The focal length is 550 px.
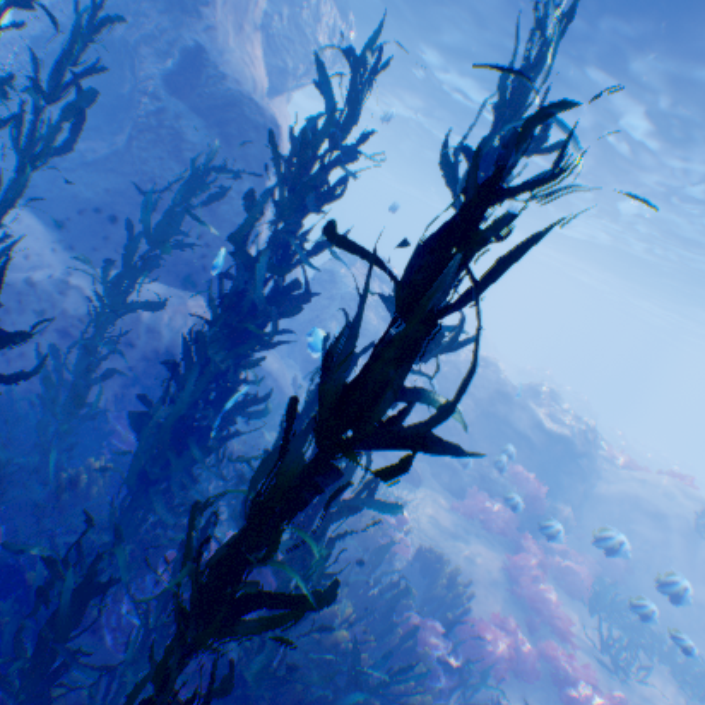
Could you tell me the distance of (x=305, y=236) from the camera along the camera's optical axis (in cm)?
636

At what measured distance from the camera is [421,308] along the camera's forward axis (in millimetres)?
2243

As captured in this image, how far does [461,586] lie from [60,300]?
901 centimetres

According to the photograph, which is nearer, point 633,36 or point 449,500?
point 633,36

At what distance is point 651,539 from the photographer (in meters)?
18.1

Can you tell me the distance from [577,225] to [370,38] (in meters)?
31.5

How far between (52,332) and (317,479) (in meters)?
8.39

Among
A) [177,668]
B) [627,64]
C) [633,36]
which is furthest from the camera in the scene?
[627,64]

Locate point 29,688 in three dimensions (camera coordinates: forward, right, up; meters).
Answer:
(4.66, -2.51, -2.61)

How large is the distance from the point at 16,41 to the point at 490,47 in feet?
39.9

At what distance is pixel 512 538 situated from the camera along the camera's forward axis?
14671mm

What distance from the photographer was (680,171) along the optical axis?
1727cm

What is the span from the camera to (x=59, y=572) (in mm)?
4325

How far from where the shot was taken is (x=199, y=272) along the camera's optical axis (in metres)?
11.6

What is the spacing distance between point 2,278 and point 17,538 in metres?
4.59

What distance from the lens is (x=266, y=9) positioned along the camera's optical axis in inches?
504

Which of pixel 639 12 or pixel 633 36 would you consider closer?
pixel 639 12

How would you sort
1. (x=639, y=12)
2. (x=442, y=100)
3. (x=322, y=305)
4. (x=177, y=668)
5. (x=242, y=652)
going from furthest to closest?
(x=442, y=100)
(x=322, y=305)
(x=639, y=12)
(x=242, y=652)
(x=177, y=668)

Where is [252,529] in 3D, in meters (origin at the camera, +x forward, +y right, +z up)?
(2.59, -0.44, -0.79)

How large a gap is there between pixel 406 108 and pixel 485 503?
68.4ft

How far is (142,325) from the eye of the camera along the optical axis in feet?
33.2

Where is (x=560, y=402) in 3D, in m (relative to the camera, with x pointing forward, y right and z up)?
(23.09, 8.91, -2.07)

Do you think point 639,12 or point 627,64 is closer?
point 639,12
